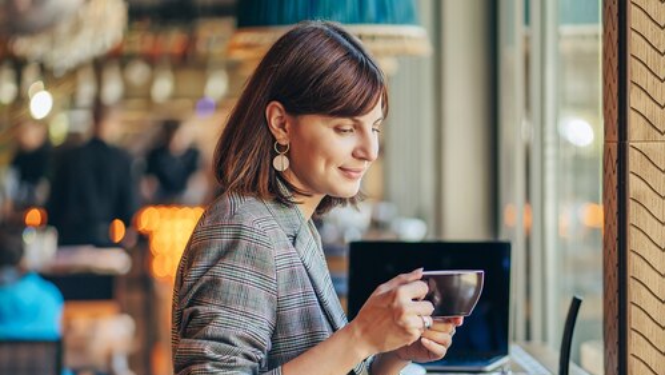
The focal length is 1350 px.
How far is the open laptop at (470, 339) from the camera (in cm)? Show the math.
Edge pixels: (347, 306), (510, 306)
True size ≈ 36.6 cm
Size in the image = 510 − 347 = 163 px
Distance from the camera = focal length × true size / size in the image = 1350 × 36.6 / 163 = 303.1 cm
